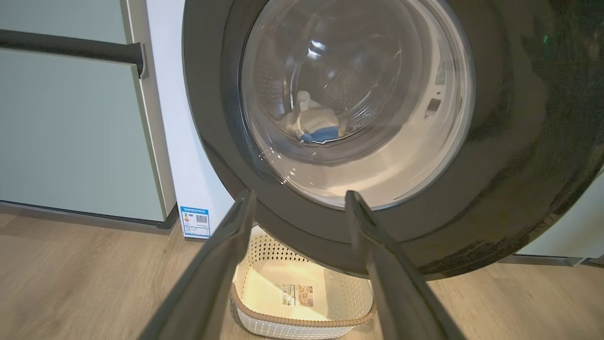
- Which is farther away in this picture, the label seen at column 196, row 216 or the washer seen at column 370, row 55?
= label
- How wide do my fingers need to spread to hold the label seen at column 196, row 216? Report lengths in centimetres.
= 6.9
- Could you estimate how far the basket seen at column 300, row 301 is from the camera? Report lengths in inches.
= 21.6
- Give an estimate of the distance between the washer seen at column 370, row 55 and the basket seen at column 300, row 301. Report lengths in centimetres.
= 54.5
